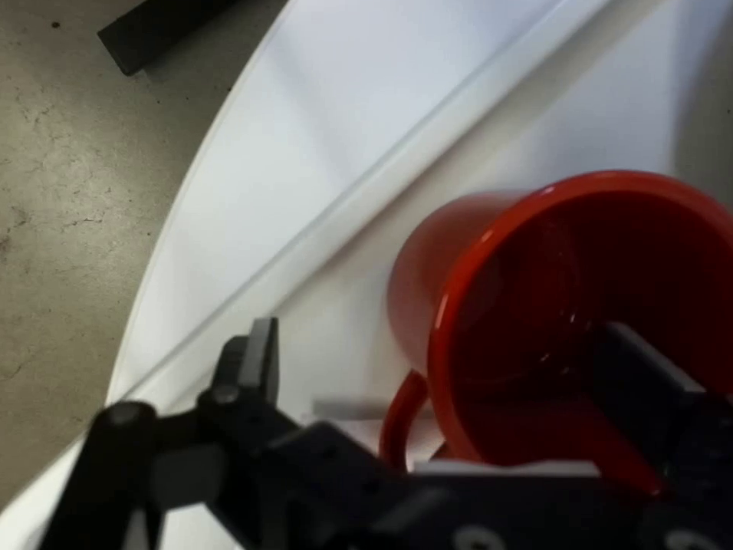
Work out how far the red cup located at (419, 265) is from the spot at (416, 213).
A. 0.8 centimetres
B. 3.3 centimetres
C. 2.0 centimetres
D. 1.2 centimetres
B. 3.3 centimetres

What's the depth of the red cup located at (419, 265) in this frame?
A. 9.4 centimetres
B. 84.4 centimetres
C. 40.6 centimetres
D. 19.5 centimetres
D. 19.5 centimetres

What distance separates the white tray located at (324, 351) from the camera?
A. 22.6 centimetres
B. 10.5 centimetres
A. 22.6 centimetres

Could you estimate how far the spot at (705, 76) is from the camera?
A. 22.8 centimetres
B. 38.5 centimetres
A. 22.8 centimetres

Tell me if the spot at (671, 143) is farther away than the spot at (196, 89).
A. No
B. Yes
A. No

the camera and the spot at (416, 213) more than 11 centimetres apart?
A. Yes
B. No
A. Yes

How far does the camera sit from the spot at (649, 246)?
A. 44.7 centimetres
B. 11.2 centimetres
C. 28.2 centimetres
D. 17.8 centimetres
D. 17.8 centimetres

